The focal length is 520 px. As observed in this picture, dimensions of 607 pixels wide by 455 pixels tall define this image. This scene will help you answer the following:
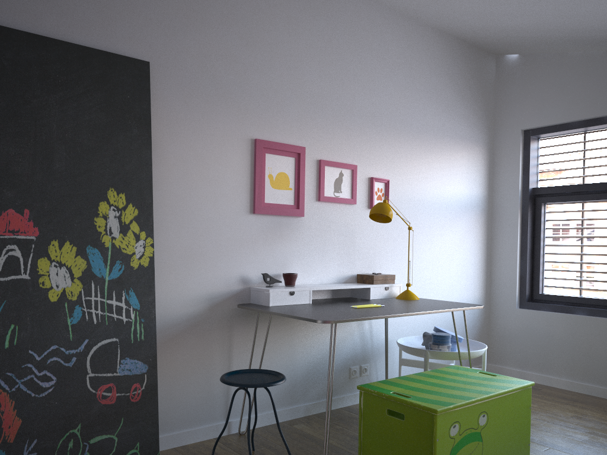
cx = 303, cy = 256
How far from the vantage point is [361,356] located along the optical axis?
370 cm

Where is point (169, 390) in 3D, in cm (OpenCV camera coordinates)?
(-71, 71, 280)

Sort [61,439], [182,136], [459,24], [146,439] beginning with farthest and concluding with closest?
[459,24] → [182,136] → [146,439] → [61,439]

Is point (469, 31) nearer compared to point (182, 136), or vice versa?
point (182, 136)

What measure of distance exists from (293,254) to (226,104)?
3.22ft

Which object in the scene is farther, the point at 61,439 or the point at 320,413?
the point at 320,413

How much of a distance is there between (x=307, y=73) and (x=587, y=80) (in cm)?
229

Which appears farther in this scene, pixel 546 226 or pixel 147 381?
pixel 546 226

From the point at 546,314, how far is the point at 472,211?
1037 millimetres

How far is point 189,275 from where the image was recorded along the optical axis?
2.86 meters

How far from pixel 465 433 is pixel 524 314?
2408mm

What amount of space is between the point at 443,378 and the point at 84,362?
1757 mm

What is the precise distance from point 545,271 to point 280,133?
2689 mm

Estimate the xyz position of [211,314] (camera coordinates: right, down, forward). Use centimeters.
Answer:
(-52, 33, 295)

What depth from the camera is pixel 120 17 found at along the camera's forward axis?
8.48ft

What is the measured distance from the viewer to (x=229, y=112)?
298 cm

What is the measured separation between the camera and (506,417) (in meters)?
2.56

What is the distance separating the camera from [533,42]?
13.3 feet

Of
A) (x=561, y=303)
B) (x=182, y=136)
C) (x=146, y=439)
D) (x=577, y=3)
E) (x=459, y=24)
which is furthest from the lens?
(x=561, y=303)

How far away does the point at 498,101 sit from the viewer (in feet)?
15.2

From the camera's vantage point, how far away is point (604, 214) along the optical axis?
13.5 feet

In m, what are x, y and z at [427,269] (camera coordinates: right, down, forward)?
(0.98, 0.11, 4.13)

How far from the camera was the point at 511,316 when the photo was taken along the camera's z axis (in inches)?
178
